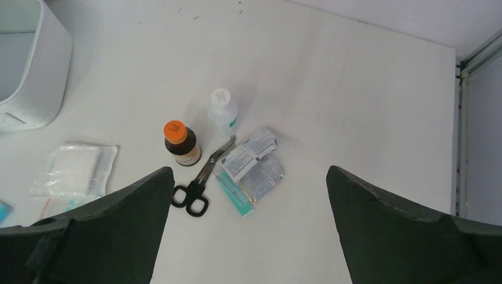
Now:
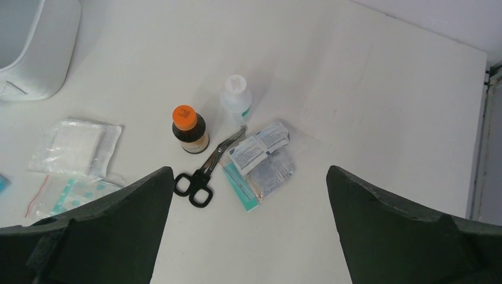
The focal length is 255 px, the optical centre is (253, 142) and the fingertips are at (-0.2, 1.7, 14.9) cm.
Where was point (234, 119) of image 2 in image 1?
[223, 130]
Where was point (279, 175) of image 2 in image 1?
[270, 179]
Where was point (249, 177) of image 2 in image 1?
[241, 183]
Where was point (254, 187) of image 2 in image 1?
[247, 193]
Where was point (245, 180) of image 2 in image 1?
[238, 187]
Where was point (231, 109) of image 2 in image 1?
[218, 121]
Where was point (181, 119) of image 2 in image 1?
[172, 133]
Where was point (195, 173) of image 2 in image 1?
[190, 184]
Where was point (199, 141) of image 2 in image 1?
[191, 153]
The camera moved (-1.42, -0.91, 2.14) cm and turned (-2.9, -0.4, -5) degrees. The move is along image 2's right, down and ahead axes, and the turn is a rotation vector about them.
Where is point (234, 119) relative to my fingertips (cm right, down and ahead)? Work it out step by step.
Same point in image 1: (223, 130)
Lens distortion: small
Corrected for the turn = (223, 130) rotated by (2.9, 0.4, 5) degrees = (226, 115)
Shift in x = 226 - 234 = -8 px, too small to triangulate
Depth ≈ 39.4 cm
Right of the camera = (x - centre x) × depth / focal length = (234 - 253) × 39.4 / 255 = -2.9 cm
Down from the camera = (y - centre y) × depth / focal length = (119 - 142) × 39.4 / 255 = -3.6 cm
From the fingertips = (right, down, depth) - fingertips = (-2.9, -3.6, 39.4) - (-0.2, 1.7, 14.9) = (-2.7, -5.3, 24.5) cm
Between the fingers? no
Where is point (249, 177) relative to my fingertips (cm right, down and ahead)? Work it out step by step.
Same point in image 1: (241, 183)
Lens distortion: small
Corrected for the turn = (241, 183) rotated by (2.9, 0.4, 5) degrees = (240, 169)
Shift in x = 240 - 249 = -9 px, too small to triangulate
Depth ≈ 37.3 cm
Right of the camera = (x - centre x) × depth / focal length = (249 - 253) × 37.3 / 255 = -0.6 cm
Down from the camera = (y - centre y) × depth / focal length = (177 - 142) × 37.3 / 255 = 5.1 cm
From the fingertips = (right, down, depth) - fingertips = (-0.6, 5.1, 37.3) - (-0.2, 1.7, 14.9) = (-0.4, 3.4, 22.4) cm
Between the fingers? no
